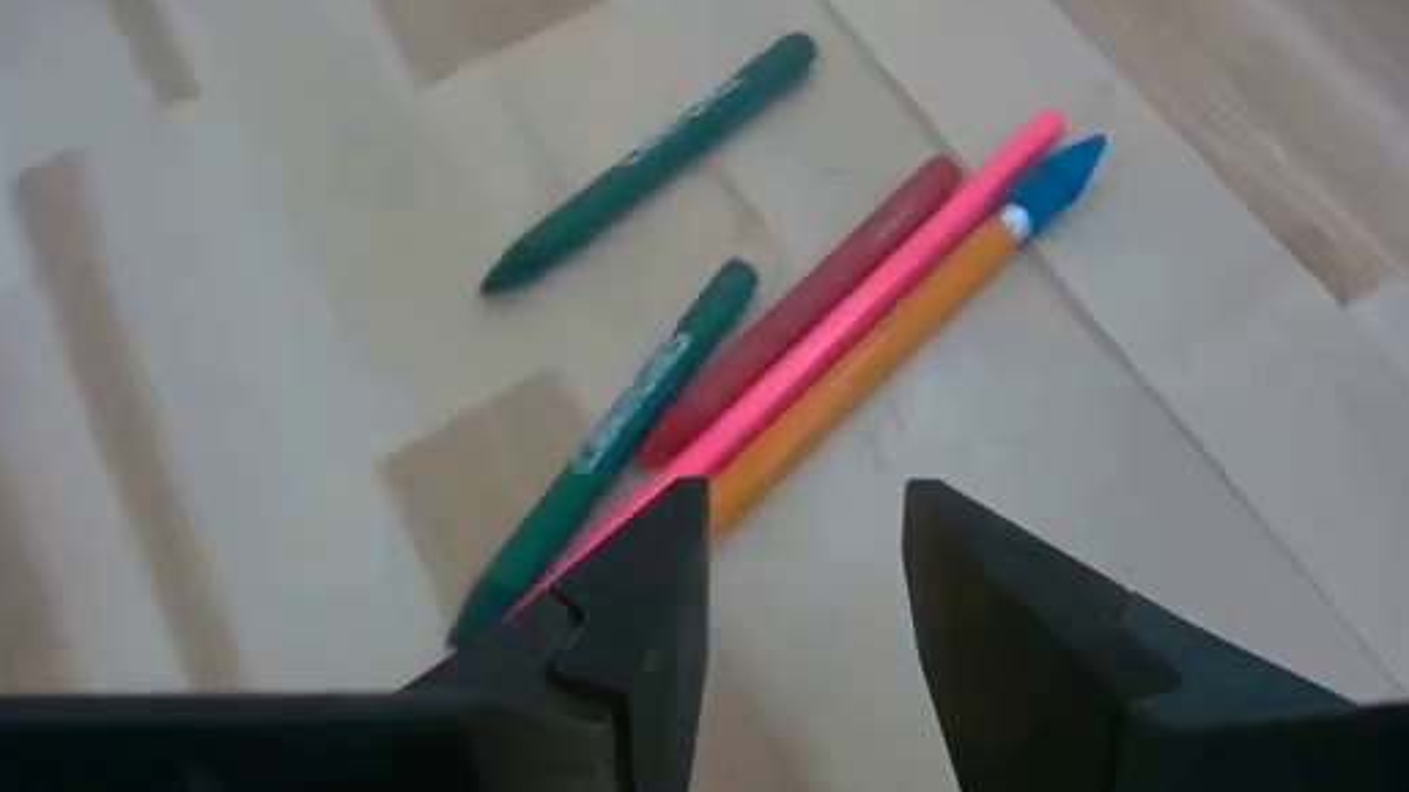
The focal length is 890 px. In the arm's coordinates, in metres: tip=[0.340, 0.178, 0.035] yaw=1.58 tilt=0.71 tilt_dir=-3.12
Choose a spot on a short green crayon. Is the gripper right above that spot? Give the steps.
Short green crayon: at (659, 157)
Spot straight below the gripper: (788, 566)
Gap right in the picture ≈ -0.025 m
Gap up in the picture ≈ 0.083 m
Picture right, in the arm's axes = (cos(yaw), sin(yaw)) = (cos(1.58), sin(1.58)) = (-0.009, 1.000)
Picture up, in the arm's axes = (-sin(yaw), cos(yaw)) = (-1.000, -0.009)
Move = gap right · picture right + gap up · picture up = -0.025 · (-0.009, 1.000) + 0.083 · (-1.000, -0.009) = (-0.083, -0.026) m
New position = tip + move = (0.340, 0.178) + (-0.083, -0.026) = (0.257, 0.152) m
Distance to move = √((-0.083)² + (-0.026)²) = 0.087 m
Lined up (within 0.02 m)? 0.087 ≥ 0.02, so no
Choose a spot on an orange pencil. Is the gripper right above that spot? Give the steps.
Orange pencil: at (884, 349)
Spot straight below the gripper: (788, 566)
Gap right in the picture ≈ 0.018 m
Gap up in the picture ≈ 0.040 m
Picture right, in the arm's axes = (cos(yaw), sin(yaw)) = (cos(1.58), sin(1.58)) = (-0.009, 1.000)
Picture up, in the arm's axes = (-sin(yaw), cos(yaw)) = (-1.000, -0.009)
Move = gap right · picture right + gap up · picture up = 0.018 · (-0.009, 1.000) + 0.040 · (-1.000, -0.009) = (-0.040, 0.018) m
New position = tip + move = (0.340, 0.178) + (-0.040, 0.018) = (0.300, 0.196) m
Distance to move = √((-0.040)² + 0.018²) = 0.044 m
Lined up (within 0.02 m)? 0.044 ≥ 0.02, so no
